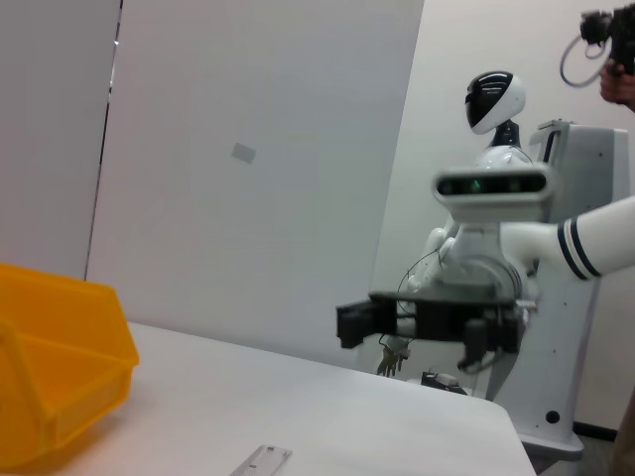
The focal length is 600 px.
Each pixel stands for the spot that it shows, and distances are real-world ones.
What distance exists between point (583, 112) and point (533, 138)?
411 millimetres

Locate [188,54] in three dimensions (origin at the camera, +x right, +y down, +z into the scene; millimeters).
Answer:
(-165, -250, 814)

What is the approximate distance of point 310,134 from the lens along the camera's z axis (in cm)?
81.2

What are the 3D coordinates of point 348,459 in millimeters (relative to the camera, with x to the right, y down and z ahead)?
(35, 203, 562)

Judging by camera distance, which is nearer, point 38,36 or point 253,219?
point 38,36

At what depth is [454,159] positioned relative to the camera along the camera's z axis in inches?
93.27

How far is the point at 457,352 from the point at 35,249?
2.076 meters

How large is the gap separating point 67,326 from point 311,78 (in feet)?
1.459

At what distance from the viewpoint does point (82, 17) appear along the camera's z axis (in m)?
0.744

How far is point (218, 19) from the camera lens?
2.640 feet

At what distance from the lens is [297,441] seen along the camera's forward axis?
578 mm

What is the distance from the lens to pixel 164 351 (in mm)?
762

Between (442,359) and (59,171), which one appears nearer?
(59,171)

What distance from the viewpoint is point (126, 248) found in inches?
33.68

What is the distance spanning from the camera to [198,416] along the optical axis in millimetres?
599

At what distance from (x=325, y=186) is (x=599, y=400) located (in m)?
2.322

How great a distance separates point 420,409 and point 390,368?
4.611 ft

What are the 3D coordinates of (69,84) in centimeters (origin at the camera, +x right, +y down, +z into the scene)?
(-29.5, -19.1, 74.6)

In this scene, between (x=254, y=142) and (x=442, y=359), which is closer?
(x=254, y=142)

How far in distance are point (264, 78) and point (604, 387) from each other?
2.399m

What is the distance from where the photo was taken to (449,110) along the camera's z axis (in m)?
2.338

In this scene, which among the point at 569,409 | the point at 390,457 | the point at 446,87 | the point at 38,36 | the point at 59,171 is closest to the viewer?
the point at 390,457

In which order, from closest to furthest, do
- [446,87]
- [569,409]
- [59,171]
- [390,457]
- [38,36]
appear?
[390,457]
[38,36]
[59,171]
[569,409]
[446,87]
